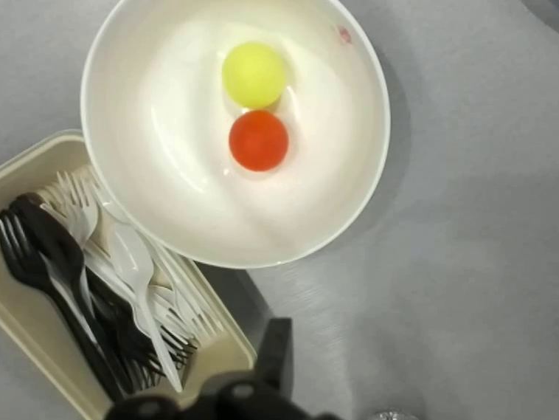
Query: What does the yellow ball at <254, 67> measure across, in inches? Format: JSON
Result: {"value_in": 1.6}
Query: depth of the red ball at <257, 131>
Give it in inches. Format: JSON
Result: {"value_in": 13.9}
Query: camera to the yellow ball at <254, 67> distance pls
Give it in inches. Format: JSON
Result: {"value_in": 13.3}
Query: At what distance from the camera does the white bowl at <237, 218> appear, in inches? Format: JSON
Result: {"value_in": 15.1}
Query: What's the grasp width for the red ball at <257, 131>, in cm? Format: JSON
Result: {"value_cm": 3.9}
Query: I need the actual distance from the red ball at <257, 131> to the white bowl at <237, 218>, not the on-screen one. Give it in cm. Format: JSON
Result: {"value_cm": 6.4}
